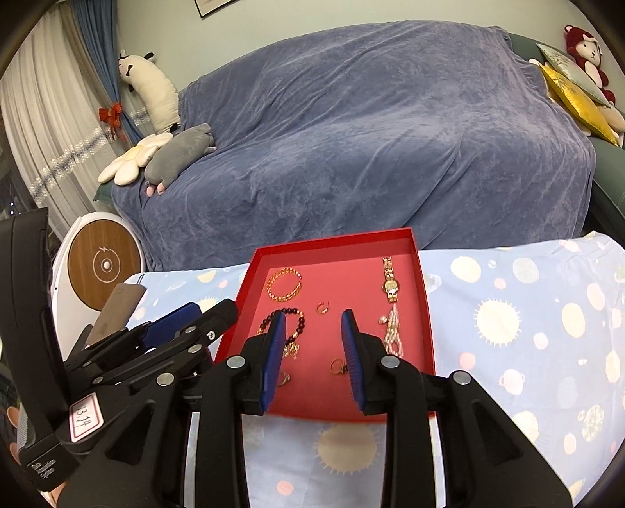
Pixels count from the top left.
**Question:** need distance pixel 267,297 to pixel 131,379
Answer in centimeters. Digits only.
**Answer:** 29.3

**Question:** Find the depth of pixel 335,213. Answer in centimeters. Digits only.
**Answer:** 76.8

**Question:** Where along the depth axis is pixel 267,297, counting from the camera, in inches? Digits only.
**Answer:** 14.3

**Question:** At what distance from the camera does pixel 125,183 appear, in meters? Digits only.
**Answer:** 0.925

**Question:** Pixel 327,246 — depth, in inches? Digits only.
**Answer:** 13.9

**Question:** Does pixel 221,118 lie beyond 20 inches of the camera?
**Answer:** yes

